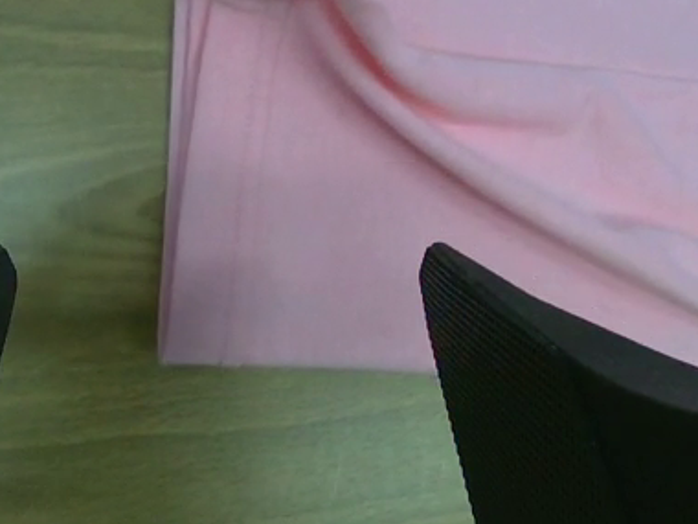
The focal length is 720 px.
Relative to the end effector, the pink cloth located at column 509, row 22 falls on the right.
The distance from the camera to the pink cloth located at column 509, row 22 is 24.0 centimeters.
